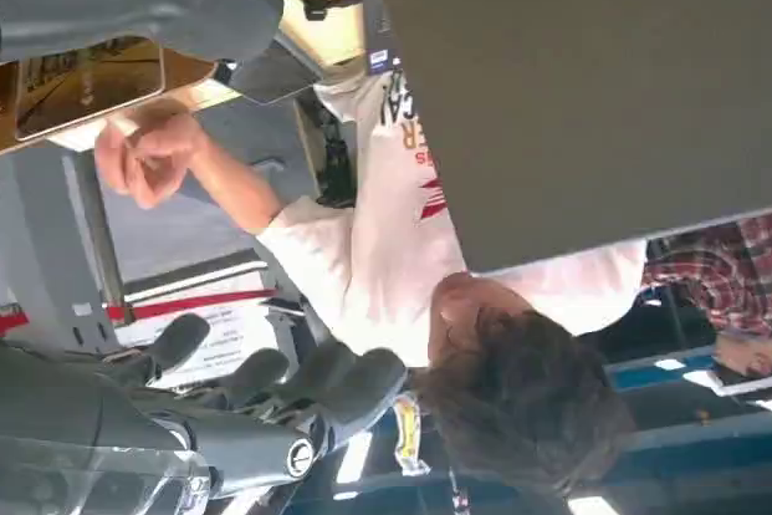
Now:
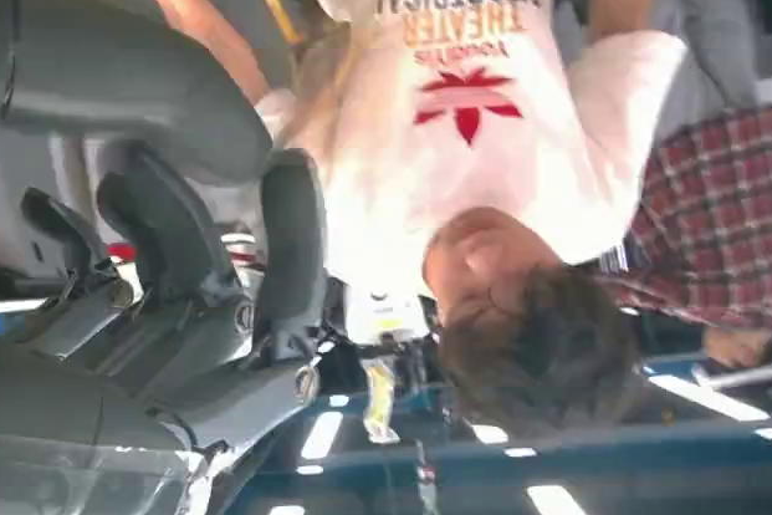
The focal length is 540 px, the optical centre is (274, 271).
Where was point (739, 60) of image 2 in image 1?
hidden
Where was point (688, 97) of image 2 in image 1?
hidden
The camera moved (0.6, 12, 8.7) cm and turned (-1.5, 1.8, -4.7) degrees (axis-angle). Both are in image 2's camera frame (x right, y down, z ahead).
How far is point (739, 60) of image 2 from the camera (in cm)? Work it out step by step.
Same point in image 1: hidden, so can't triangulate
Estimated depth ≈ 166.4 cm
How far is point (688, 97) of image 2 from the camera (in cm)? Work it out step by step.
Same point in image 1: hidden, so can't triangulate
Estimated depth ≈ 166.9 cm
